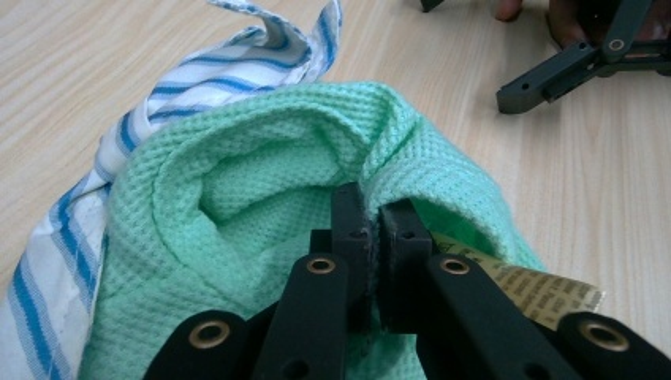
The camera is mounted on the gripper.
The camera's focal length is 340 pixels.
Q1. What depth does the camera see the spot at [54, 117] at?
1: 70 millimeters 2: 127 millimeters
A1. 2

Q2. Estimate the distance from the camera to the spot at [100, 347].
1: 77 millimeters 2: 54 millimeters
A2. 1

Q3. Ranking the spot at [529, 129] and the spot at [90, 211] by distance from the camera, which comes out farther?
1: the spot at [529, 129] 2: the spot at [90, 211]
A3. 1

